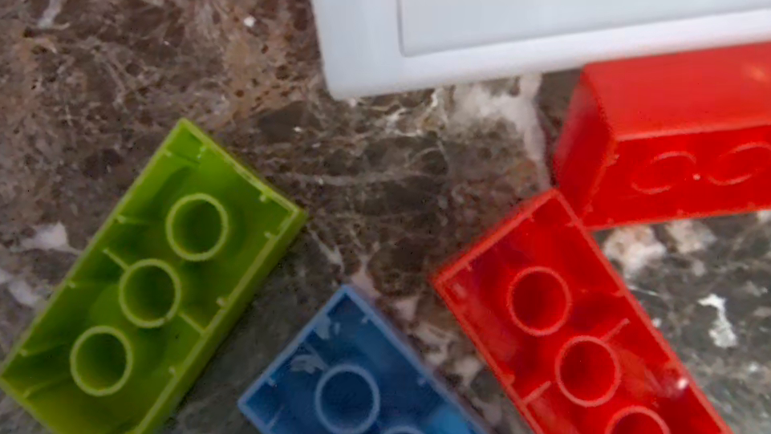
Query: Of the two upright gridlines in a rule-of-thirds overlay, which one, right or left, is more distant from the lime green rectangular plastic brick located at (105, 363)?
Result: right
Query: If the blue brick located at (357, 413) were pushed straight toward the lime green rectangular plastic brick located at (105, 363), which way would it move from the camera's view, right or left?
Result: left
